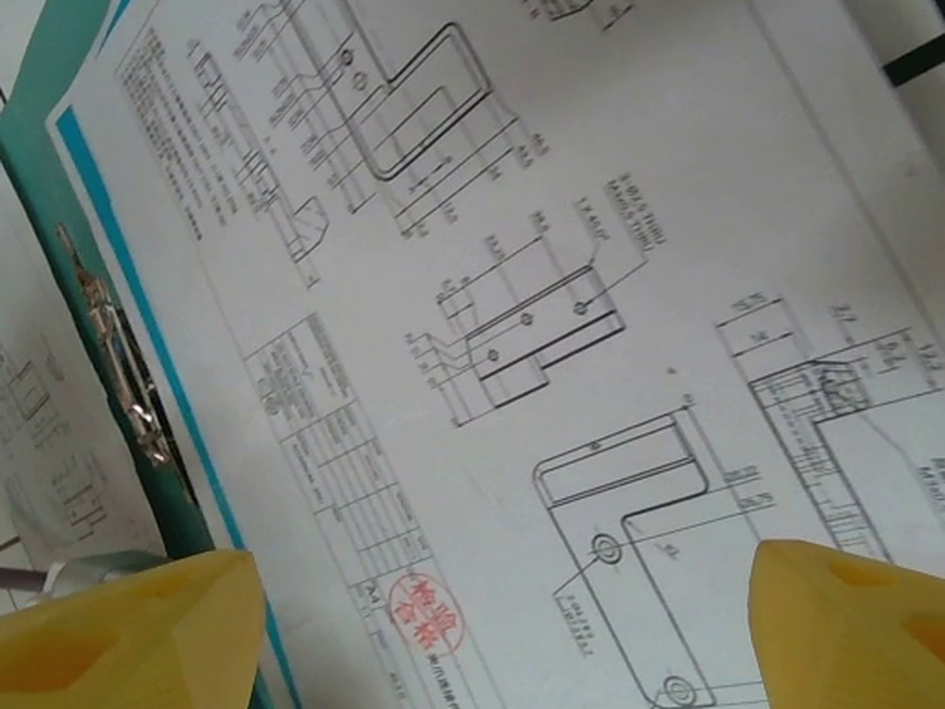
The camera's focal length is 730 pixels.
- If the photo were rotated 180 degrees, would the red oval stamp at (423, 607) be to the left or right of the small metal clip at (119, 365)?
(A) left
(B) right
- (A) left
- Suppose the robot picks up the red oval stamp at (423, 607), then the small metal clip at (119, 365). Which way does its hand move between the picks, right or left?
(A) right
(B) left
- (B) left
